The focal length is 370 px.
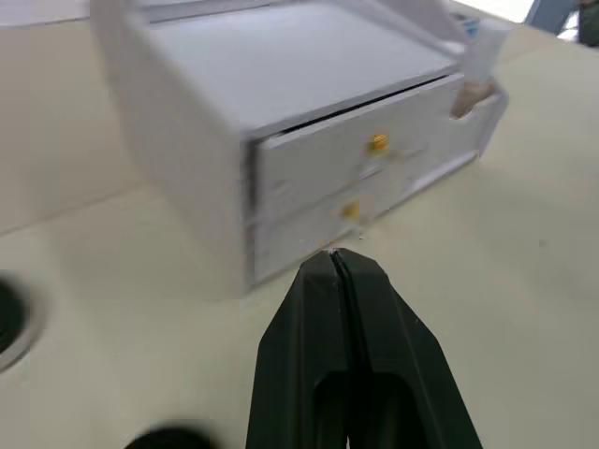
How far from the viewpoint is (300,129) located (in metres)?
0.17

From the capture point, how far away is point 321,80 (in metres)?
0.19

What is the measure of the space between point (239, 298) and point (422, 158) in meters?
0.16

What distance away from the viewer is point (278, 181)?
0.17m

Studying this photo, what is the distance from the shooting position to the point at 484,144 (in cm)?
34.8

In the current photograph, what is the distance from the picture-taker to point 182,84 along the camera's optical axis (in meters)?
0.18

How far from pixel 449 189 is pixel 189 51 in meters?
0.24

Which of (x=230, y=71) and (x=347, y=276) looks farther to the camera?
(x=230, y=71)

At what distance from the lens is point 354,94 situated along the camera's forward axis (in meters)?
0.18

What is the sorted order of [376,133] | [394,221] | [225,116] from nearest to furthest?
[225,116], [376,133], [394,221]

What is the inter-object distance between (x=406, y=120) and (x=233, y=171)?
0.365 feet

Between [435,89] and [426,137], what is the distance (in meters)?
0.04

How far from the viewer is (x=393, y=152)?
229mm

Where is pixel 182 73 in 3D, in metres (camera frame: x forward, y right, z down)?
(0.179, -0.056, -0.073)

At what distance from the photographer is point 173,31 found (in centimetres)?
21.6

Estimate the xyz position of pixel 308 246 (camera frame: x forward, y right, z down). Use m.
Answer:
(0.237, 0.006, 0.016)

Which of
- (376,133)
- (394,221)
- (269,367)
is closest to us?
(269,367)

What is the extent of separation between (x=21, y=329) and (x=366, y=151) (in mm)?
222

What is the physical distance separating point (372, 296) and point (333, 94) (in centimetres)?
13.6

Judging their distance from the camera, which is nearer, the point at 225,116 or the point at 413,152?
the point at 225,116

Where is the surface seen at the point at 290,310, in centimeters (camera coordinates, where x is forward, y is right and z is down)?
(7.1, -0.1, 1.7)

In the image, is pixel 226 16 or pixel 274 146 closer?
pixel 274 146

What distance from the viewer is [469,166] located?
0.35 metres
